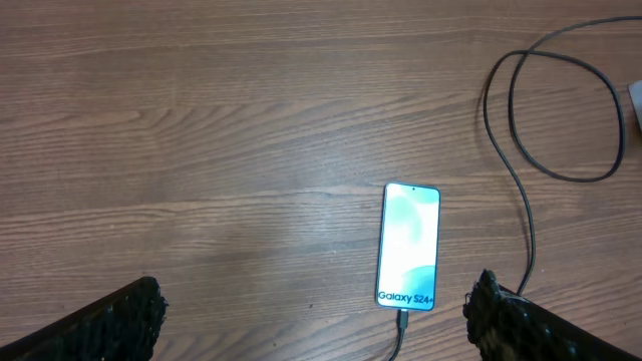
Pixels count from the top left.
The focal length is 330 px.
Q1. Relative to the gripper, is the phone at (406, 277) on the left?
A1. No.

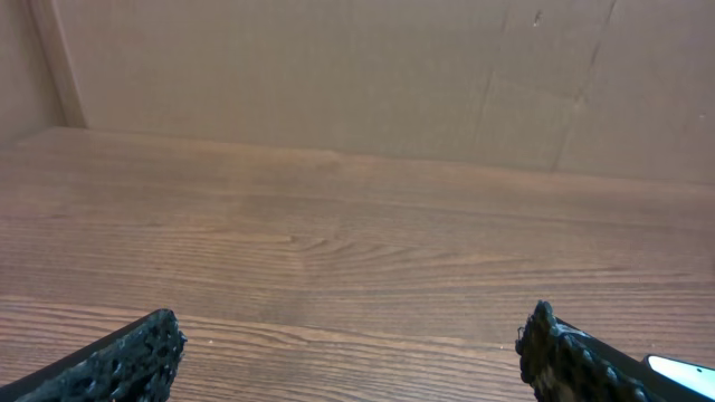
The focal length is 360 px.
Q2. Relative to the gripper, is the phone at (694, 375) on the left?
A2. No.

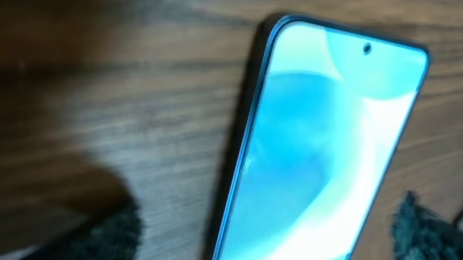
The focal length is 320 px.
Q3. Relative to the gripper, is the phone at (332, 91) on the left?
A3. No.

